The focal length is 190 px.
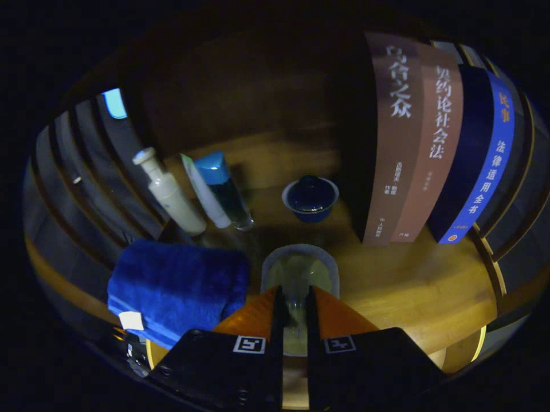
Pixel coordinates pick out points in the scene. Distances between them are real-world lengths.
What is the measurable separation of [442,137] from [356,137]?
0.172 meters

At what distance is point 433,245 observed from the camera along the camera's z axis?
175 millimetres

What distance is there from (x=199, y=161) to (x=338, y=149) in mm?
205

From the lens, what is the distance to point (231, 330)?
0.070 metres

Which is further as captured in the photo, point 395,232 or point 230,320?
point 395,232

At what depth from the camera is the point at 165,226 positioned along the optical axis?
1.035 feet

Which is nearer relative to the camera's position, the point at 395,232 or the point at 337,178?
the point at 395,232

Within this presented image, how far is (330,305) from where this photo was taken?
0.305 ft

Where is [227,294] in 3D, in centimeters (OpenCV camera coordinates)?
(-5.0, 9.9, 16.2)

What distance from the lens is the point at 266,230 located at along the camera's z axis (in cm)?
27.1

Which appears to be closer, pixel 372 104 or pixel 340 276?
pixel 372 104

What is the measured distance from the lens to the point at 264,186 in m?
0.347

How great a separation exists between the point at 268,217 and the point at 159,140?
0.271 metres

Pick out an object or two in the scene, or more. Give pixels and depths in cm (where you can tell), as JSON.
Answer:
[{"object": "dark blue lidded bowl", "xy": [310, 197], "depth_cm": 23.1}, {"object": "blue-capped clear bottle", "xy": [223, 186]}, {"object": "wooden countertop", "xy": [412, 280], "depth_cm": 15.4}, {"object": "clear glass cup", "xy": [299, 269]}, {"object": "folded blue towel", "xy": [177, 289], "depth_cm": 15.5}, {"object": "white pump bottle", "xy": [168, 192], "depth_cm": 23.7}]

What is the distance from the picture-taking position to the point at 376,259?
0.628 ft

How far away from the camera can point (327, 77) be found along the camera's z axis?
19.1 centimetres

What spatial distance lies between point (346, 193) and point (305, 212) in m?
0.107

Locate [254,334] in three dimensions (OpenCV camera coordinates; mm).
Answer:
(-12, 67, 67)
